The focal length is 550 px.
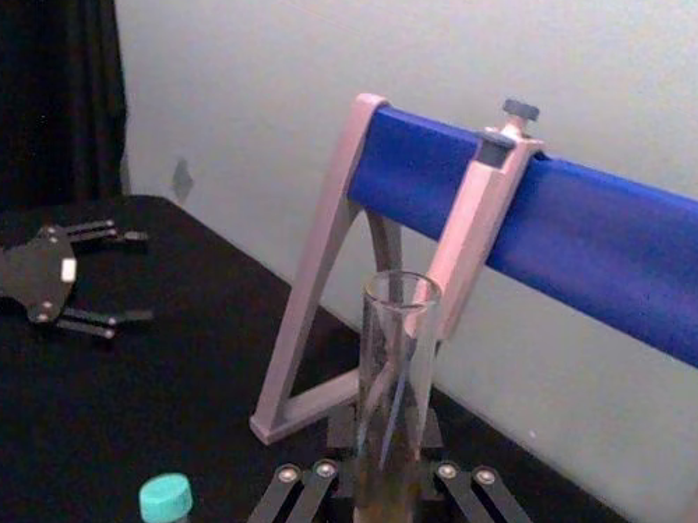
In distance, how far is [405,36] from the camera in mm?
468

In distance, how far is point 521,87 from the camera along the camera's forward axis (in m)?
0.40

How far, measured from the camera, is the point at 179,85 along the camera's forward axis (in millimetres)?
785

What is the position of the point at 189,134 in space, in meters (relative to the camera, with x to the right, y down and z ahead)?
(-0.232, -0.184, 0.795)

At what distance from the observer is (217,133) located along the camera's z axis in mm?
739

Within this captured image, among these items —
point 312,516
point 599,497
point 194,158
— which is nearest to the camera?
point 312,516

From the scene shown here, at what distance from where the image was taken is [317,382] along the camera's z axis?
0.52 metres

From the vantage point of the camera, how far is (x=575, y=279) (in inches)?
10.74

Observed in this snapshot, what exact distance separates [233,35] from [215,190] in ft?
0.71

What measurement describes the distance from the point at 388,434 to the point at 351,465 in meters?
0.02

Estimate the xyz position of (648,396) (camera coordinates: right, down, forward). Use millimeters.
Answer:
(211, 95, 383)

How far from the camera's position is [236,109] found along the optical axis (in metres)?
0.69

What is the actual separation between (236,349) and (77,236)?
7.77 inches

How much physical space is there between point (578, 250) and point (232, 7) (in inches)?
21.32

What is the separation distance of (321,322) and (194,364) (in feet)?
0.49

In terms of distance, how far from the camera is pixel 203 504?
38.5 cm

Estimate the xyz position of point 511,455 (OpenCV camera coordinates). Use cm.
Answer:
(13.5, 16.2, 45.7)

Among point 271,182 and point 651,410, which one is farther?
point 271,182

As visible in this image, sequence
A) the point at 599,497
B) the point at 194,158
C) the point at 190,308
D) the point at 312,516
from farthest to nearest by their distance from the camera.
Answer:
the point at 194,158, the point at 190,308, the point at 599,497, the point at 312,516

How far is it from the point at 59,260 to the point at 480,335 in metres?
0.34

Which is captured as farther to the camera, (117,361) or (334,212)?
(117,361)

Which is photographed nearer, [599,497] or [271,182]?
[599,497]

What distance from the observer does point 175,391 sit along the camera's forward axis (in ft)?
1.60
